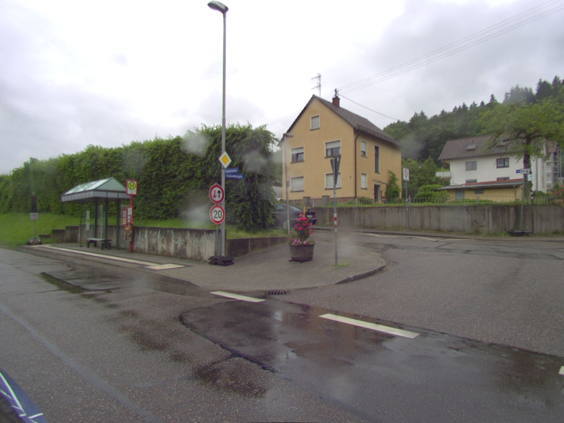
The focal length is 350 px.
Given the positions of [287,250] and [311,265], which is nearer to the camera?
[311,265]

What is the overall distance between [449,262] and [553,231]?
997 cm

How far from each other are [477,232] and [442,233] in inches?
57.8

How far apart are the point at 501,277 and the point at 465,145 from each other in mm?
57411

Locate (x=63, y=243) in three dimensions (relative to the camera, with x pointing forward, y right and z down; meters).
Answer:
(21.19, -13.03, 1.88)

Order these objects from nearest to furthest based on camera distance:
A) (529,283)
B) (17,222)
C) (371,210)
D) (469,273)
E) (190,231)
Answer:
1. (529,283)
2. (469,273)
3. (190,231)
4. (371,210)
5. (17,222)

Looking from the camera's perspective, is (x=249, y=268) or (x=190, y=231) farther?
(x=190, y=231)

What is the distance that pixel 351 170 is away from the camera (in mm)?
29286

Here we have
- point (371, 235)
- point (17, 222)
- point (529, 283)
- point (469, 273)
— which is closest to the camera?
point (529, 283)

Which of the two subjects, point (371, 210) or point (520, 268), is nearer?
point (520, 268)

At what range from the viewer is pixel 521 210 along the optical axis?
619 inches

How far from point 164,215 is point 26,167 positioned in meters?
21.8

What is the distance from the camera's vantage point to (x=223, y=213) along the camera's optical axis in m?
11.2

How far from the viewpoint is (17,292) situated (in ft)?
24.2

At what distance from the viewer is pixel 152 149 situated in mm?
17378

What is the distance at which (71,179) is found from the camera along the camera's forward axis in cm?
2421

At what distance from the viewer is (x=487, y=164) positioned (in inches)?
2087

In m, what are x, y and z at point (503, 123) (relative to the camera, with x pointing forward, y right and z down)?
(19.85, 12.62, -4.86)

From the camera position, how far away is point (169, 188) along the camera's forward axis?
672 inches

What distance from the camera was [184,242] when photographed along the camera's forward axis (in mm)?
12383

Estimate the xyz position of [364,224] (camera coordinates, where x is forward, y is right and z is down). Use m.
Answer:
(19.83, 4.67, 0.73)

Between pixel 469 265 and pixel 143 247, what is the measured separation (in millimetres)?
11770

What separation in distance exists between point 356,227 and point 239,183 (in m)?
9.17
